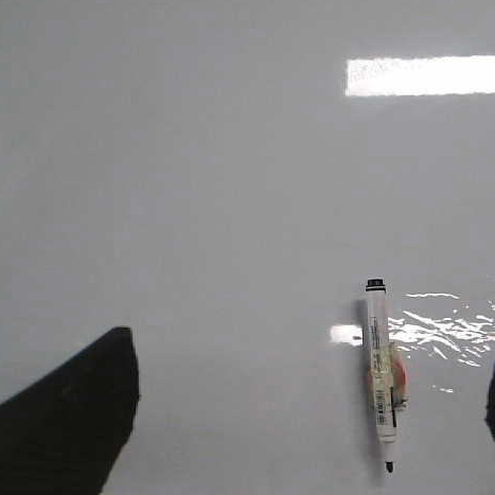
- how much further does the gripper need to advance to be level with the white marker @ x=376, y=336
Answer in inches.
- 9.5 inches
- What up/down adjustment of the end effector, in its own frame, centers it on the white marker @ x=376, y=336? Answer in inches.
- Down 5.9 inches
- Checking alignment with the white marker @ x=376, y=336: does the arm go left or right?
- Right
